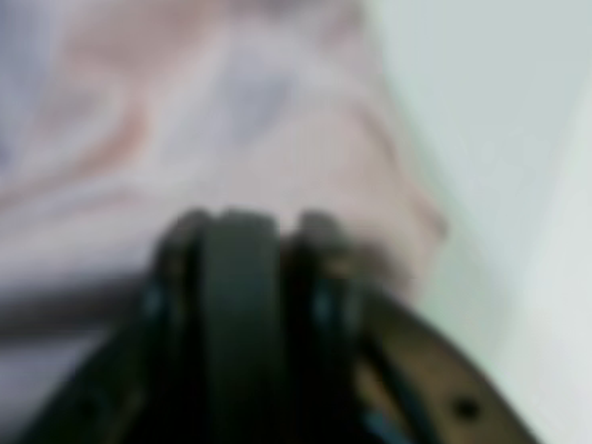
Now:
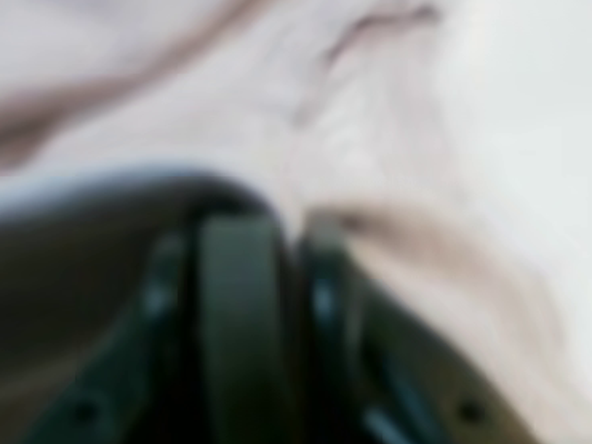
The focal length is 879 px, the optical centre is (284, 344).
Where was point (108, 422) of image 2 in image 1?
on the gripper
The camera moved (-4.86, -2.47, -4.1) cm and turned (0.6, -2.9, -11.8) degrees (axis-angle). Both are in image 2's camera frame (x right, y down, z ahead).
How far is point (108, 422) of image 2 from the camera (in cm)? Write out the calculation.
In image 1: it moves with the camera, so can't triangulate
Depth by eye ≈ 8.3 cm
